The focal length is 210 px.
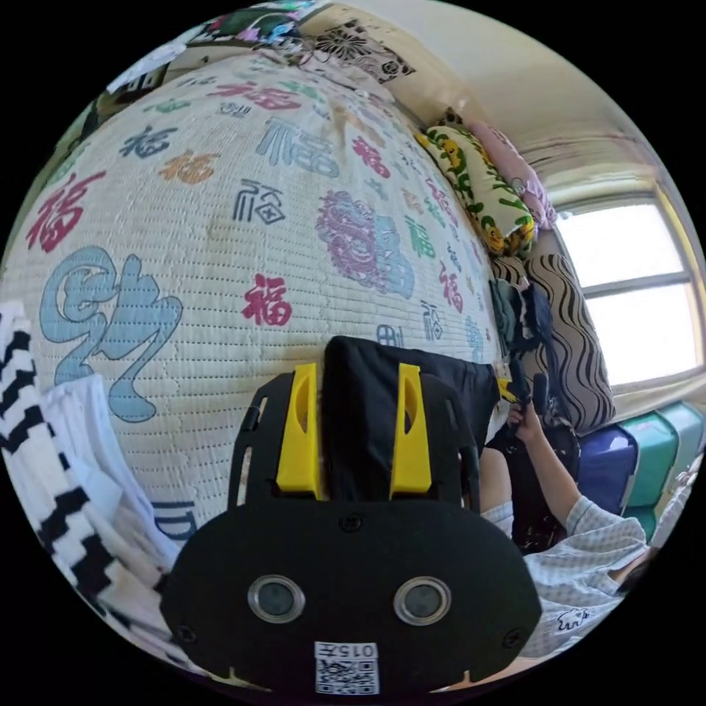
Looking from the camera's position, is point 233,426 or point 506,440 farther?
point 506,440

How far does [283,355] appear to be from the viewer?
247 millimetres

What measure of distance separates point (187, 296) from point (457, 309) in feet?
2.204

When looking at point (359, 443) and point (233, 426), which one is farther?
point (359, 443)

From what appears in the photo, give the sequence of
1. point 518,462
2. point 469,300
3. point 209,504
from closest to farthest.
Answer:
point 209,504, point 469,300, point 518,462

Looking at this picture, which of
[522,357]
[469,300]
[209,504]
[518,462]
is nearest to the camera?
[209,504]

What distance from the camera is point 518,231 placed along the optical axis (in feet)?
3.653

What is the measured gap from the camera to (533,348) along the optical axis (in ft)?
3.776

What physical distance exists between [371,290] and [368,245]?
0.100 meters

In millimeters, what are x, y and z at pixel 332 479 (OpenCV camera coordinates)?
(-30, 158, 252)

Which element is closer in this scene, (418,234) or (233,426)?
(233,426)

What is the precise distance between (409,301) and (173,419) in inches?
17.67

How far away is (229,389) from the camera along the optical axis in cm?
20.1

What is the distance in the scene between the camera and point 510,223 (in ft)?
3.251

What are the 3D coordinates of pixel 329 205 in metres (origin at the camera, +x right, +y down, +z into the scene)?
(-0.048, -0.284, 0.314)

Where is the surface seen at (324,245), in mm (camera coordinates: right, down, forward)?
(-49, -184, 298)

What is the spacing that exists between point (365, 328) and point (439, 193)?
3.260 feet

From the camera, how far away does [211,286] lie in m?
0.192

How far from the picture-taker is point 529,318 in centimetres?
95.5

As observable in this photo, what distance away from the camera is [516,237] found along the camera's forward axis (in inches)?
46.68

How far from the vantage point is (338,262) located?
12.32 inches

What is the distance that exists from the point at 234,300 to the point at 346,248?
0.211 metres

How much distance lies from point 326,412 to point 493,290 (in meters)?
1.365
